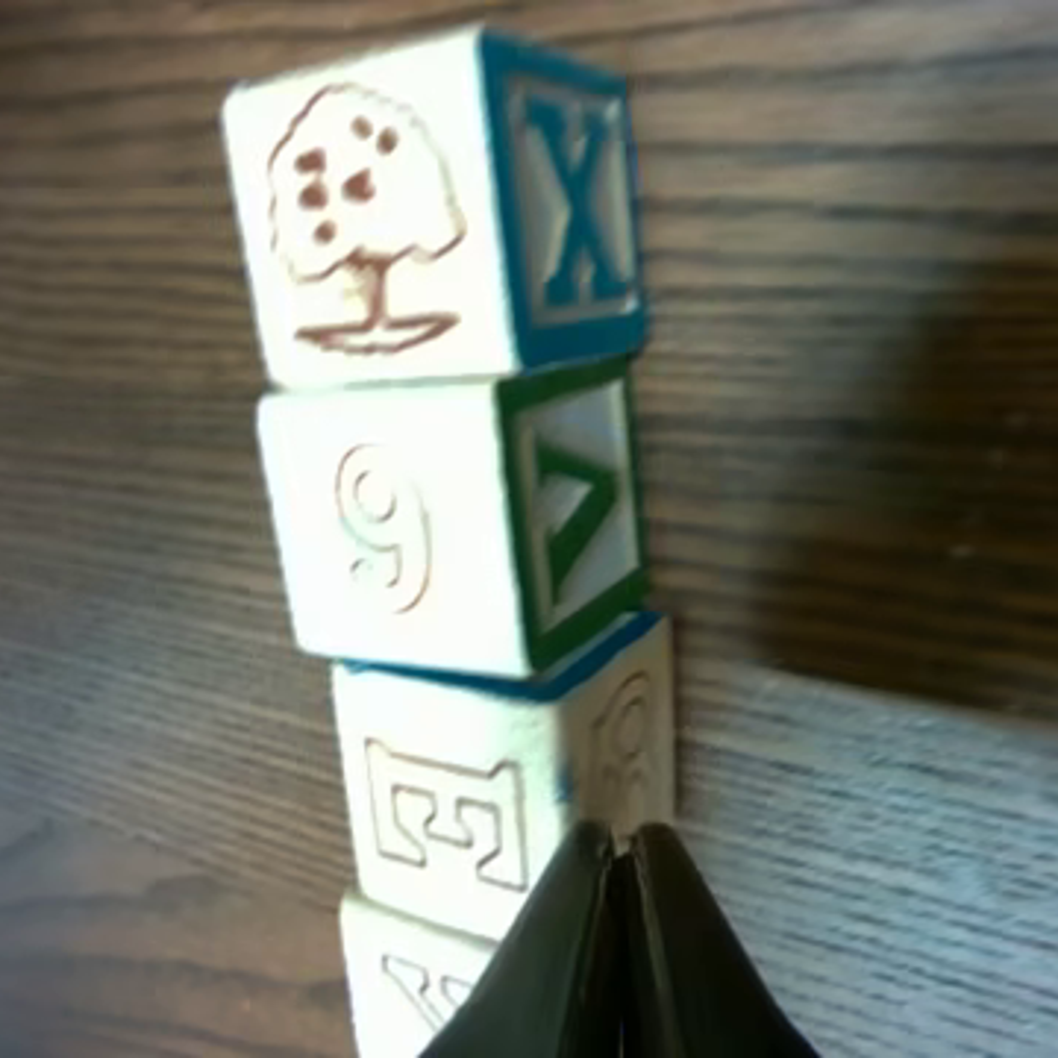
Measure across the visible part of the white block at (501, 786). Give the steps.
Real span: about 3.9 cm
Endpoints: (350, 813), (672, 757)
Span in pixels = sqrt((672 - 350)^2 + (813 - 757)^2) = 327 px
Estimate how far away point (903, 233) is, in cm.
9.6
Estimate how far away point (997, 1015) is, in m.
0.113
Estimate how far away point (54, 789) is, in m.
0.192
